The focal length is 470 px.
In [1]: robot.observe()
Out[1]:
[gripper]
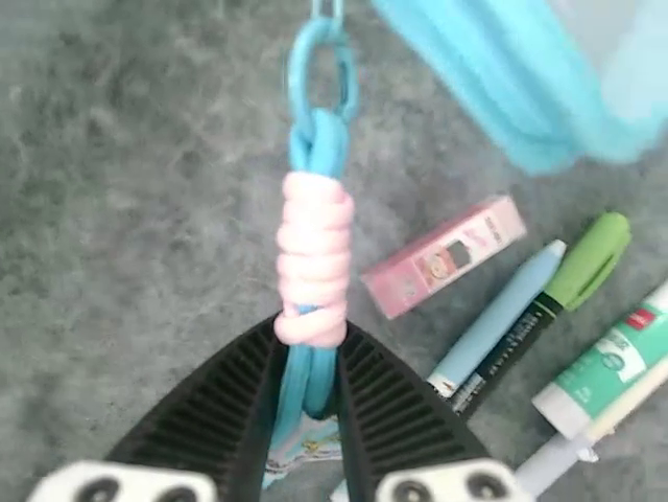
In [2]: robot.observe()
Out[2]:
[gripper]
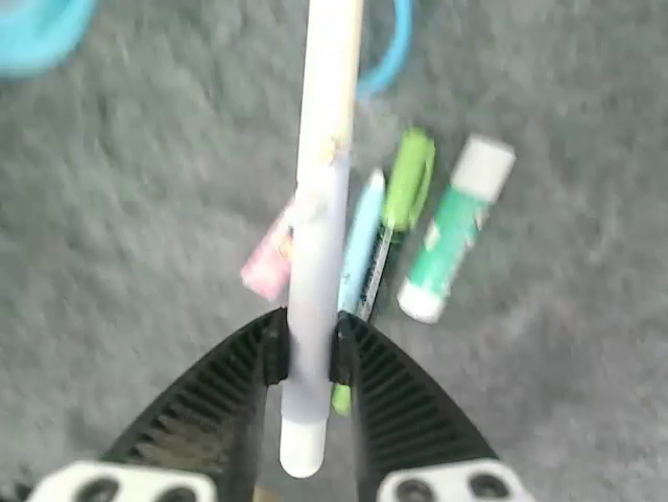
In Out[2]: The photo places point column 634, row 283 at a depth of 22.4 cm.
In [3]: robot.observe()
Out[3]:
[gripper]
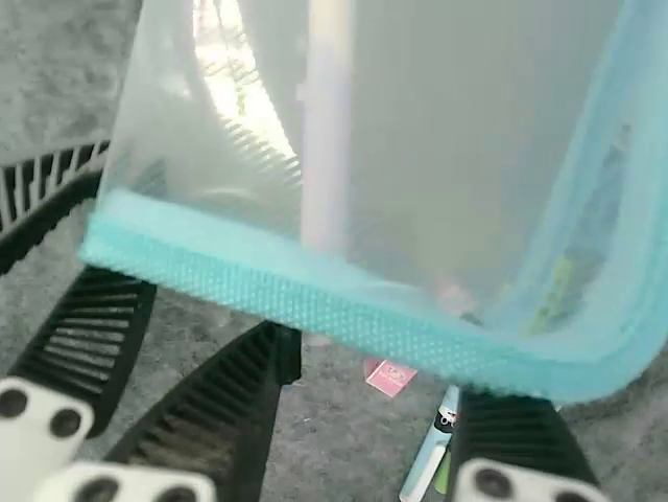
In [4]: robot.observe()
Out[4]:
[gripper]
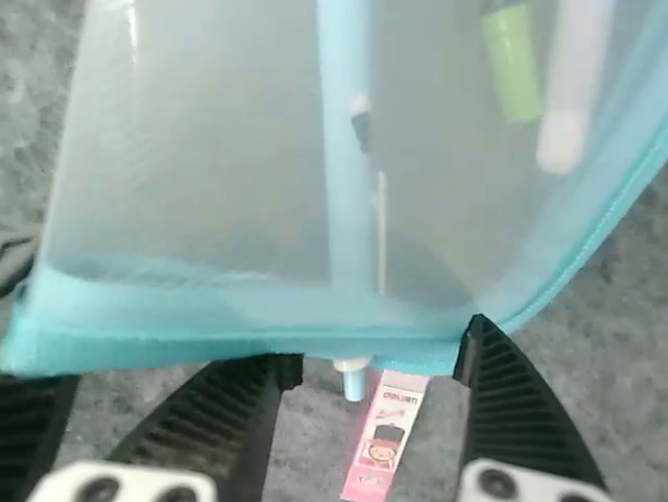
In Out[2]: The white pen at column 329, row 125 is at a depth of 11.1 cm.
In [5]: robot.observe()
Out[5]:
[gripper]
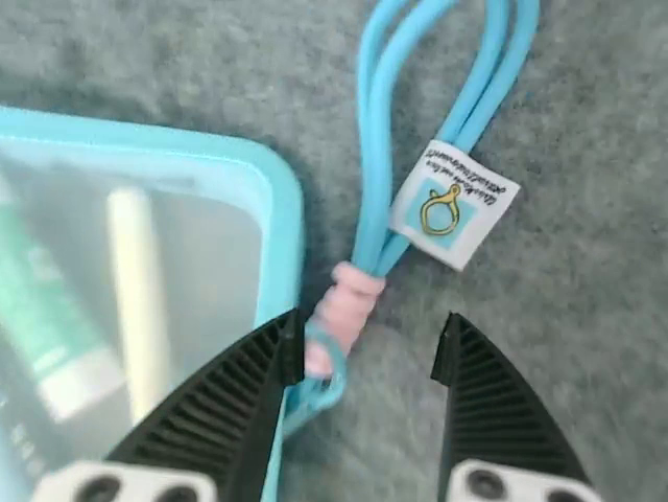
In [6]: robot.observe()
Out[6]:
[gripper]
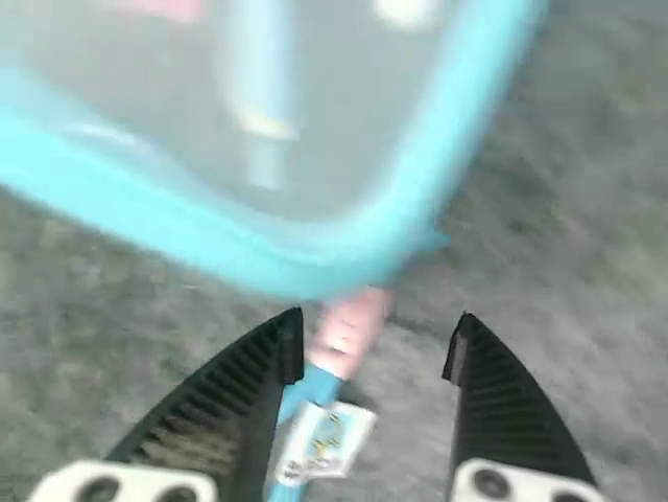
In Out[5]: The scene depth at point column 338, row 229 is 14.8 cm.
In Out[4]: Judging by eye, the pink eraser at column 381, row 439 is 16.2 cm from the camera.
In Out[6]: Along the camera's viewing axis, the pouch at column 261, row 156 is 14.6 cm out.
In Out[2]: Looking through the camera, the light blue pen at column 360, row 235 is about 20.9 cm away.
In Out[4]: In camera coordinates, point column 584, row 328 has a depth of 16.1 cm.
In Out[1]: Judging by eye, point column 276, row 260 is 17.6 cm from the camera.
